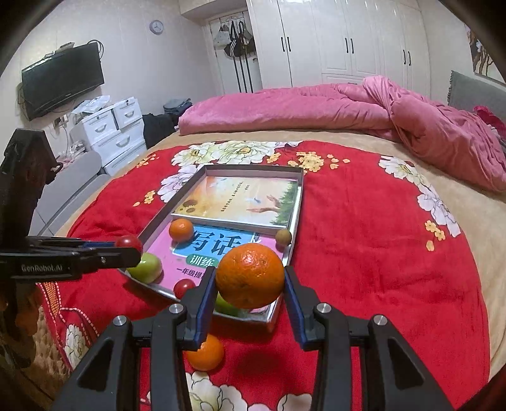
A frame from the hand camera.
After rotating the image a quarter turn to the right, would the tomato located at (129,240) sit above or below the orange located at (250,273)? above
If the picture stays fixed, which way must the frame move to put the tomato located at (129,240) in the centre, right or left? left
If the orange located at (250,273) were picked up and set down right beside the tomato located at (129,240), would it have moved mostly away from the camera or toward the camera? away from the camera
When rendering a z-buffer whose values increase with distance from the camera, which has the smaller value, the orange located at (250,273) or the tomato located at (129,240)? the orange
